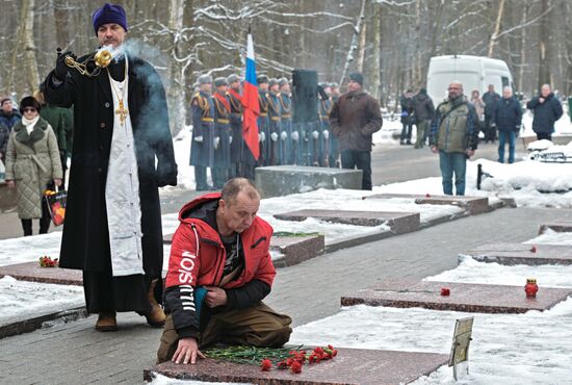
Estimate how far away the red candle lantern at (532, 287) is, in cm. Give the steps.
Edge pixels: (531, 278), (531, 298)
Actual size ≈ 12.8 cm
Size in the image = 298 − 278 = 20 px
Focal length ≈ 1360 px
Distance = focal length × actual size / size in the image = 1360 × 12.8 / 20 = 870.4 cm
